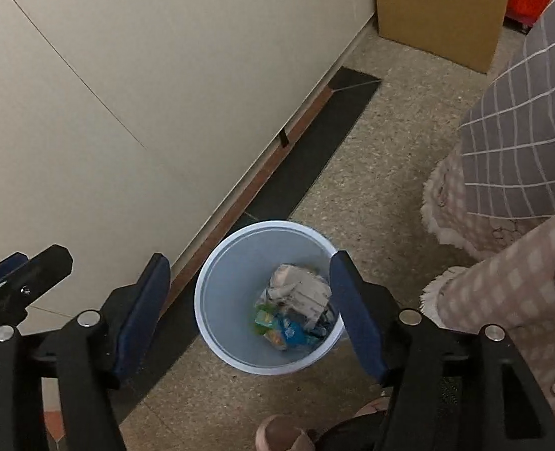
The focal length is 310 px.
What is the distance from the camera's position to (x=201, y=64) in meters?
0.472

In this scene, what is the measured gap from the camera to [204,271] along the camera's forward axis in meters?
0.496

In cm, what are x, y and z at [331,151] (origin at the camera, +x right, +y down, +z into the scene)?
(14.9, -19.6, 81.5)

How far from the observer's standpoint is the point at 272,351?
58.1cm

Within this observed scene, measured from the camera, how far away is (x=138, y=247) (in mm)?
594

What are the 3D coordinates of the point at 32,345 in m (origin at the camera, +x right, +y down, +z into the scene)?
(-0.067, 0.038, 0.062)

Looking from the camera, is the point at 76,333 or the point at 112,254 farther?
the point at 112,254

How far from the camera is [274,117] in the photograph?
734 mm

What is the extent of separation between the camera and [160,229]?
62.3cm

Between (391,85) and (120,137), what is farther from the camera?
(391,85)

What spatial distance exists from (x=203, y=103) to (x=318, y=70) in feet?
1.350

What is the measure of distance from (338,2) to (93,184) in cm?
76.7

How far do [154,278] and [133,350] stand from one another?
0.097 ft

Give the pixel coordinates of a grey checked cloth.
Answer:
[550,110]

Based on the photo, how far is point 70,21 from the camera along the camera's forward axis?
25.7 cm

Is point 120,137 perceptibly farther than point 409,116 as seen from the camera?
No

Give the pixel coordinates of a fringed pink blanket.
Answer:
[550,321]

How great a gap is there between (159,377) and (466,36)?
1328mm

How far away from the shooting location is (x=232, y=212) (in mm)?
802
